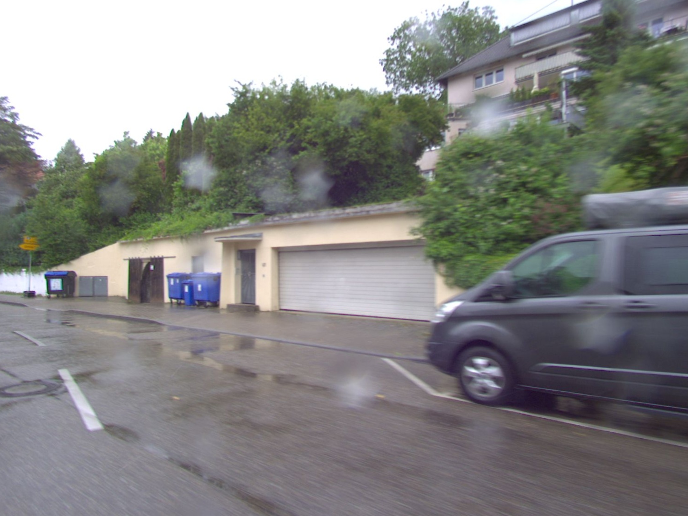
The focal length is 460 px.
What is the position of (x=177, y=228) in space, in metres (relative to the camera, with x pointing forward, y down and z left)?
(22.23, -1.41, 8.18)

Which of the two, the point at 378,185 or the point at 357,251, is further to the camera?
the point at 378,185

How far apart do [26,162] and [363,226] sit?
50307 mm

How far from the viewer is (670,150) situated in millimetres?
8479

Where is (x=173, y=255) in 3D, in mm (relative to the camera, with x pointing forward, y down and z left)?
(20966, -122, 7929)

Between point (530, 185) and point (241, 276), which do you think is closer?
point (530, 185)

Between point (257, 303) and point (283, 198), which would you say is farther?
point (283, 198)

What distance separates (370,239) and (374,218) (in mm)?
666

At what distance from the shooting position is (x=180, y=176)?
84.3ft

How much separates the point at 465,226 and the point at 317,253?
614 cm

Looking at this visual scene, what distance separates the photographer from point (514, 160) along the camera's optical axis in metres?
10.9

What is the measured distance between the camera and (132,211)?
28028 mm

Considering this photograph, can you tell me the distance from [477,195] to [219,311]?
417 inches

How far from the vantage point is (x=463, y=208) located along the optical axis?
10.4 metres

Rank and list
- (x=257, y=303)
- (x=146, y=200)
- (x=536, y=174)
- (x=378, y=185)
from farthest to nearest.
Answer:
(x=146, y=200), (x=378, y=185), (x=257, y=303), (x=536, y=174)

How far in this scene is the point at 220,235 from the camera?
57.9 ft

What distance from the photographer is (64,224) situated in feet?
83.1

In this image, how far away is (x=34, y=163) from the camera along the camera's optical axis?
4839 centimetres

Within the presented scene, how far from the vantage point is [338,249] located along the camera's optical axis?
13936 mm

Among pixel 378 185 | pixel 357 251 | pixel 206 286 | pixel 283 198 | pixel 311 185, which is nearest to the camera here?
pixel 357 251

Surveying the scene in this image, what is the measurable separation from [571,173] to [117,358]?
78.8 ft

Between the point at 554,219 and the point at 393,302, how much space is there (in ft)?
16.5

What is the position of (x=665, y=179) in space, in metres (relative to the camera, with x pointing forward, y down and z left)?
(9.25, -1.45, -6.14)
